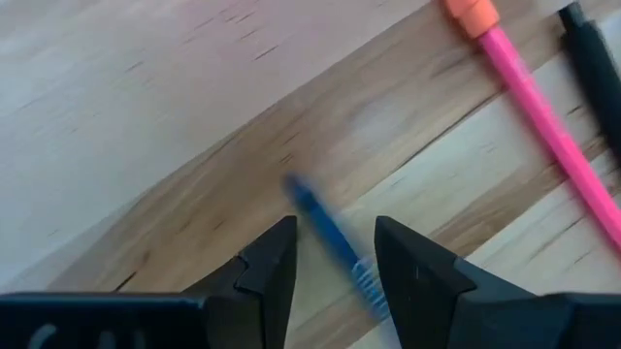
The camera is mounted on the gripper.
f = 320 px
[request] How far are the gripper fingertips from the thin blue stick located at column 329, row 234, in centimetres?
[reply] 0.5 cm.
